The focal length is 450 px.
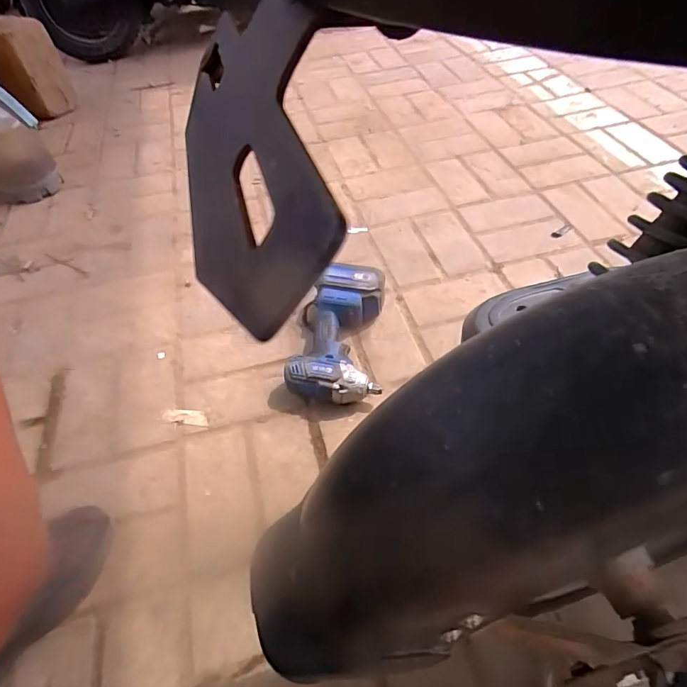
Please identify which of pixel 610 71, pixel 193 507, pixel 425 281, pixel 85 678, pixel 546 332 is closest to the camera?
pixel 546 332

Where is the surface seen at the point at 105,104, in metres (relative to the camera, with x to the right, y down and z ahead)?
(-0.753, -0.756, 1.401)

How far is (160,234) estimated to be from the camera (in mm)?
977

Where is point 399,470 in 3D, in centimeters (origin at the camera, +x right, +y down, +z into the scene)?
(2.7, 6.0, 21.4)

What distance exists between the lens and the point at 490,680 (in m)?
0.467

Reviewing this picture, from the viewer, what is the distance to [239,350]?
0.758 metres

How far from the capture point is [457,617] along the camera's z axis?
8.34 inches

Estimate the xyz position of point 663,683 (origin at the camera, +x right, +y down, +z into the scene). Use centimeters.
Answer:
(19.9, 21.1, 28.3)

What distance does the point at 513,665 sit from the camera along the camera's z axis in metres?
0.471

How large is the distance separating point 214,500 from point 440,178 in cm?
82.7

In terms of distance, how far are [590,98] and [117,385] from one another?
1399mm

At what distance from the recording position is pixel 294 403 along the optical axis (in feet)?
2.265

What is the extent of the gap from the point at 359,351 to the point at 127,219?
0.670 meters

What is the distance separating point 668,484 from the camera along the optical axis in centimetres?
16.7

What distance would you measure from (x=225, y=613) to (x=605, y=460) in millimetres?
517

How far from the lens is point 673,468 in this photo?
0.167 metres

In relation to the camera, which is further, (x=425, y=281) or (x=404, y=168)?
(x=404, y=168)

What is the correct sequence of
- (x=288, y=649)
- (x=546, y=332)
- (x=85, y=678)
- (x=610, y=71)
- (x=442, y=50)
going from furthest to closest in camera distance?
(x=442, y=50) > (x=610, y=71) > (x=85, y=678) > (x=288, y=649) > (x=546, y=332)

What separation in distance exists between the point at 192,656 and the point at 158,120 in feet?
4.291

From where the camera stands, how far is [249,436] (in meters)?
0.667

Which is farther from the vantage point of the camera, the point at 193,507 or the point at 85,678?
the point at 193,507

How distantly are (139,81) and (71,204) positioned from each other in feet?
2.330

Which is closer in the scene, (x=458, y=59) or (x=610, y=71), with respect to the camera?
(x=610, y=71)
